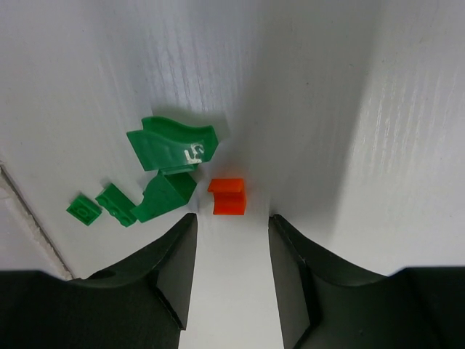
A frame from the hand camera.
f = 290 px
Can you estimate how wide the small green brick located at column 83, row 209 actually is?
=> About 0.016 m
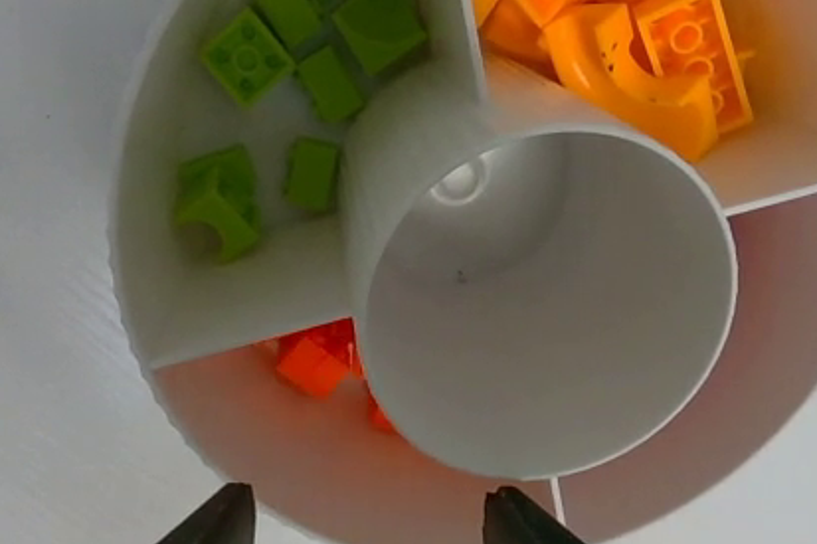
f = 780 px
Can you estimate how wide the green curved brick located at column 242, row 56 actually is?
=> About 0.016 m
